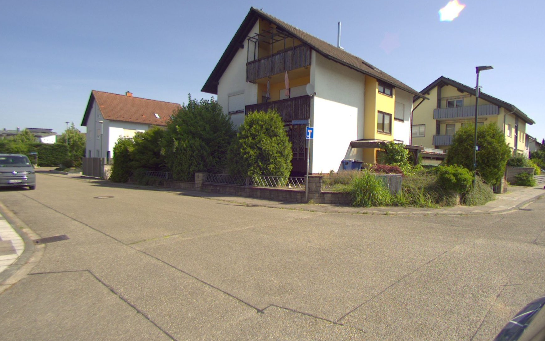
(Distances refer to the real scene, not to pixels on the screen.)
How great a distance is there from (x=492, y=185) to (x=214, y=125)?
15.3 m

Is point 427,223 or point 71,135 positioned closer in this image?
point 427,223

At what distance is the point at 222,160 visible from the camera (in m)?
18.9

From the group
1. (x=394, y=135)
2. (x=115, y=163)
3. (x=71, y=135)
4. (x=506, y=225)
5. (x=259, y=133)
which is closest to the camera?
(x=506, y=225)

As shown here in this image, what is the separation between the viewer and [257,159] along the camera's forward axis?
1466 cm

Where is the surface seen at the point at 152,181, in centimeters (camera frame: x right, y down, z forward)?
(-807, 71, 2077)

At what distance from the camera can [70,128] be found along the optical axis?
6872 cm

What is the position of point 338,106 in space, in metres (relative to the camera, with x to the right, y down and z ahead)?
(3.82, -3.59, 18.17)

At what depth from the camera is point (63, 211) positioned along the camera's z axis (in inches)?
366

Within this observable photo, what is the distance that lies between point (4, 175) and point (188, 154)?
29.5 ft

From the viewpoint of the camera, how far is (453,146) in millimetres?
15506

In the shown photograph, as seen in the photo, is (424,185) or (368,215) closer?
(368,215)

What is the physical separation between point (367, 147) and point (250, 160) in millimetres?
9222

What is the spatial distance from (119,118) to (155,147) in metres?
22.2

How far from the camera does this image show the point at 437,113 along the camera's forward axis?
34.2 metres

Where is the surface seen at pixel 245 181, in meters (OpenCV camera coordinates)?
(-1.27, 0.48, 14.73)

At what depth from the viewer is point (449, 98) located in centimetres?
3503

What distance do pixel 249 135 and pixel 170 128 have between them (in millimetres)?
7044

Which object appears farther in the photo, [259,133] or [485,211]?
[259,133]

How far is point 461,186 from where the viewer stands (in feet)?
38.0

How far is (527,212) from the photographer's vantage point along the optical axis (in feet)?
33.4

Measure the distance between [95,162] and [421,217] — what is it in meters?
30.5

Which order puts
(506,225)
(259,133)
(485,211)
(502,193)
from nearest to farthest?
(506,225) → (485,211) → (259,133) → (502,193)
